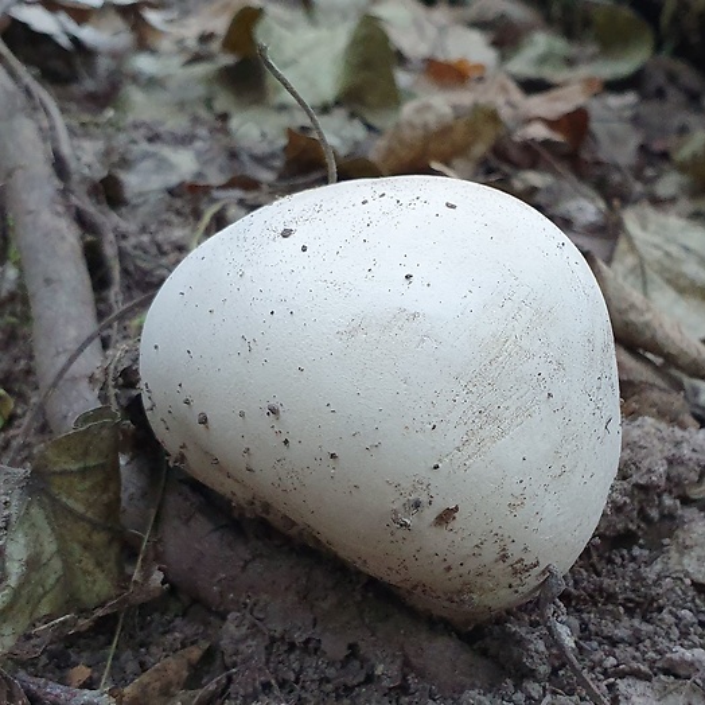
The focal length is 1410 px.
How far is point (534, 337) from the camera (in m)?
0.39
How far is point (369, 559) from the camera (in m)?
0.39
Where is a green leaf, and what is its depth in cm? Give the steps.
Pixel: (370, 74)
Endpoints: (365, 15), (376, 125)
Apparent size = √((376 − 365)² + (125 − 15)²) = 111 px
True size ≈ 5.1 cm
Distance from the camera = focal length × true size ÷ apparent size = 1410 × 5.1 ÷ 111 = 64.8 cm
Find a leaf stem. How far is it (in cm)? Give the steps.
Pixel: (304, 108)
Endpoints: (260, 42), (335, 182)
Apparent size = √((335 − 260)² + (182 − 42)²) = 159 px
True size ≈ 5.0 cm
Distance from the camera = focal length × true size ÷ apparent size = 1410 × 5.0 ÷ 159 = 44.3 cm
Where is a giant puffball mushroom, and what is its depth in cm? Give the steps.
Pixel: (394, 382)
Endpoints: (168, 277), (608, 483)
Apparent size = √((608 − 168)² + (483 − 277)²) = 486 px
True size ≈ 13.3 cm
Distance from the camera = focal length × true size ÷ apparent size = 1410 × 13.3 ÷ 486 = 38.6 cm
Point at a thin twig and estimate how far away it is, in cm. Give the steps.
Pixel: (133, 579)
Endpoints: (101, 689), (166, 463)
Apparent size = √((166 − 101)² + (689 − 463)²) = 235 px
True size ≈ 6.9 cm
Distance from the camera = focal length × true size ÷ apparent size = 1410 × 6.9 ÷ 235 = 41.4 cm
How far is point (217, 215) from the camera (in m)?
0.56
